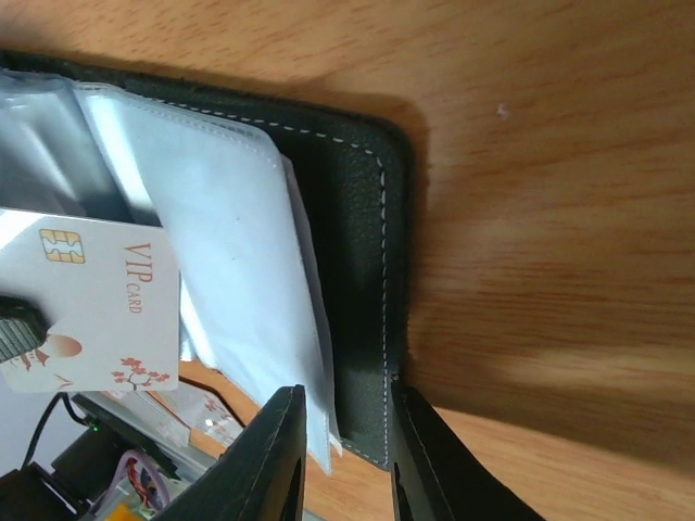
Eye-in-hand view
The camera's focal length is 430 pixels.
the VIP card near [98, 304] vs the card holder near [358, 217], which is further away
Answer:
VIP card
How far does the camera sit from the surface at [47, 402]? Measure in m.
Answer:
0.702
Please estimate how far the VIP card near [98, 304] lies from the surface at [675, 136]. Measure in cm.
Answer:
13.0
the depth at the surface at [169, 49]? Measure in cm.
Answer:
7.2
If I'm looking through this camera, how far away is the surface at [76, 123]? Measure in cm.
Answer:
9.1
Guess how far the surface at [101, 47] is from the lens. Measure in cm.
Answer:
8.1
